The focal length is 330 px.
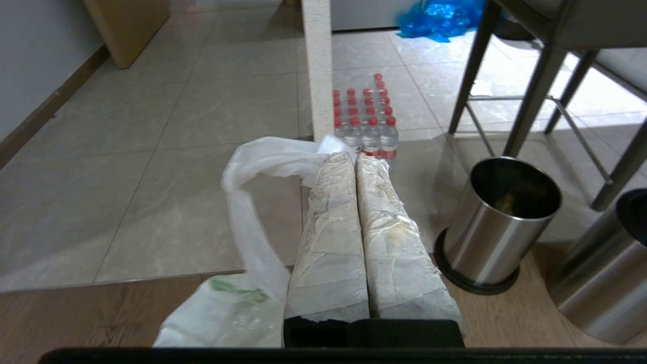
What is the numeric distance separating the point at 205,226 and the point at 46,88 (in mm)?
1260

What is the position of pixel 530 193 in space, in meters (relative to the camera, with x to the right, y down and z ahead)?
(0.513, 0.022, 0.803)

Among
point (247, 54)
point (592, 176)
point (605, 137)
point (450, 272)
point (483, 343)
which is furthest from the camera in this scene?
point (247, 54)

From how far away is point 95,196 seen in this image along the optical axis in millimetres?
1186

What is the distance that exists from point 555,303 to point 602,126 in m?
0.978

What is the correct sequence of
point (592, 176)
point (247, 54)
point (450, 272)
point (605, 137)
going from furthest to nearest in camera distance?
point (247, 54)
point (605, 137)
point (592, 176)
point (450, 272)

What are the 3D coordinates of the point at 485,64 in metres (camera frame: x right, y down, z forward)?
(0.909, -0.672, 1.813)

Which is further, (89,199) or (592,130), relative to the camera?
(592,130)

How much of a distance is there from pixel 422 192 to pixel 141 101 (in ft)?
4.735

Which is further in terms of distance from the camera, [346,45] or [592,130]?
[346,45]

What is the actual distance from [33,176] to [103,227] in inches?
19.25

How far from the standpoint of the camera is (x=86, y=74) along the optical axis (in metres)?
1.872

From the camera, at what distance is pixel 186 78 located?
1828 mm

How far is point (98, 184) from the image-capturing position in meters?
1.231

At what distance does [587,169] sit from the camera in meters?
1.191

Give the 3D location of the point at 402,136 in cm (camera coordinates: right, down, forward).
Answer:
(33.3, -20.3, 137.1)

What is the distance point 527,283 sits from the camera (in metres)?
0.888

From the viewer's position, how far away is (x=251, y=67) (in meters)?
1.891

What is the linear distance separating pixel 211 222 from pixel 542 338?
0.976 metres

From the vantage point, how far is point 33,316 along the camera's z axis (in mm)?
872

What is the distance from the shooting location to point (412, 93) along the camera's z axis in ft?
5.300

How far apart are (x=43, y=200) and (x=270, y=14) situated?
6.692 ft

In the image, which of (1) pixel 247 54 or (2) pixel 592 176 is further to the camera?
(1) pixel 247 54
